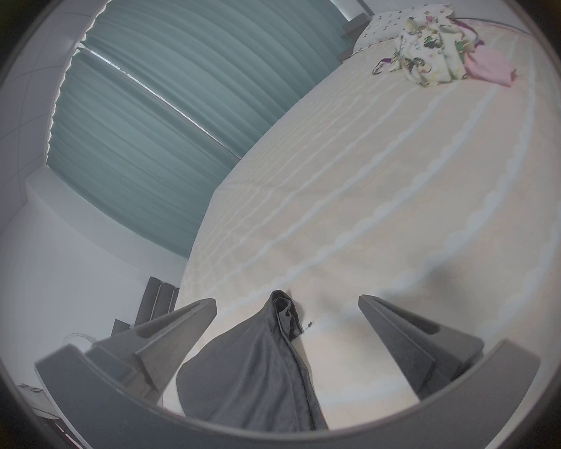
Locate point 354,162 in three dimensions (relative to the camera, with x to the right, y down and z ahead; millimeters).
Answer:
(119, -100, 230)

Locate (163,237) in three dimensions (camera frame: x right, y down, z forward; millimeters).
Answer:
(-1563, 178, 1816)

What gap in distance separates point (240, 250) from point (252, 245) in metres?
0.04

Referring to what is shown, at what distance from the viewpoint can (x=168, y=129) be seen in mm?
1112

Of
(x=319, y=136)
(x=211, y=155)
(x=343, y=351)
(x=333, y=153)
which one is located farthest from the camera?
(x=211, y=155)

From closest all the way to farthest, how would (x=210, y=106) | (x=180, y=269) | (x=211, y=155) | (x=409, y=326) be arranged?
(x=409, y=326)
(x=210, y=106)
(x=211, y=155)
(x=180, y=269)

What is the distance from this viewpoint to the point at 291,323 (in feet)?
0.53

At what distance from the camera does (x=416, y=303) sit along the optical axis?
9.5cm

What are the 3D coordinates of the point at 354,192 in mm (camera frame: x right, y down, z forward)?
(102, -44, 203)

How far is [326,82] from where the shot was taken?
0.69m

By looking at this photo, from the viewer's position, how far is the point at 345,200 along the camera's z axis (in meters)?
0.21

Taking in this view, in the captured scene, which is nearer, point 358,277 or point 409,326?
point 409,326

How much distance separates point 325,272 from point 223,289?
249 millimetres

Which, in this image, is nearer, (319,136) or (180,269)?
(319,136)

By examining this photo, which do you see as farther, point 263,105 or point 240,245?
point 263,105

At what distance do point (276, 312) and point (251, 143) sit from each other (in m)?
1.49

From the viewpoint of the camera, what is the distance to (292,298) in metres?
0.19

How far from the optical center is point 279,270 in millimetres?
233

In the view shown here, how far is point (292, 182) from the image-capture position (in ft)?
1.13

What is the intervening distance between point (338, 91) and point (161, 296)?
2.38m

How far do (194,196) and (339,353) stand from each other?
1.84m

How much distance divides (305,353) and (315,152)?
14.31 inches

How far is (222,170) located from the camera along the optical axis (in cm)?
147.7
